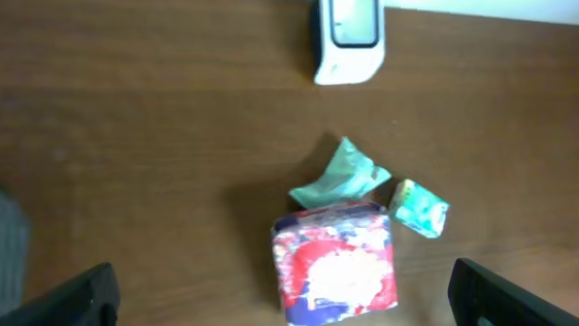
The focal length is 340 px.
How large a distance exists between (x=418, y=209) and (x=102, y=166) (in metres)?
0.40

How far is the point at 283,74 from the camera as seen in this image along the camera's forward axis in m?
0.47

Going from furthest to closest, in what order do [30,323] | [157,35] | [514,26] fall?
[514,26], [157,35], [30,323]

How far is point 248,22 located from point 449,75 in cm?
34.3

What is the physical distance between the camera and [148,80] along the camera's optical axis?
421 mm

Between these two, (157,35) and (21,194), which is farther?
(157,35)

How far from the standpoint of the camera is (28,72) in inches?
15.12

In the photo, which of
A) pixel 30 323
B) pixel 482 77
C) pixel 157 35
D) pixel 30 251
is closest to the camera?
pixel 30 323

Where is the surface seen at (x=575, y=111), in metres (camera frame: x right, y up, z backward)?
(0.541, 0.097, -0.630)

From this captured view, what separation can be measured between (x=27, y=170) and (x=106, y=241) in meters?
0.12

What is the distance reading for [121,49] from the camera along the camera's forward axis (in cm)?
42.0

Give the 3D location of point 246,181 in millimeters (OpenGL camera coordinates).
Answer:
(-55, -23, -429)

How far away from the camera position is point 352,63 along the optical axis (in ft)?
1.45

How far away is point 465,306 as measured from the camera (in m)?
0.09

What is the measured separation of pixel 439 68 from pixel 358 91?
0.540 feet

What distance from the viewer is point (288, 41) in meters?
0.49

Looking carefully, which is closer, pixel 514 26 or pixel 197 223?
pixel 197 223

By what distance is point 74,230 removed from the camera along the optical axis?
0.36 m

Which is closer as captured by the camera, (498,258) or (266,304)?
(266,304)

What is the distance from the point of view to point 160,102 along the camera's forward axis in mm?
419

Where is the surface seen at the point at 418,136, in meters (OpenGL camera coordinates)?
(0.200, 0.041, -0.517)

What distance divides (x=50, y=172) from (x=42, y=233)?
67 millimetres

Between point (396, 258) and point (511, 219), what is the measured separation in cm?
22.4
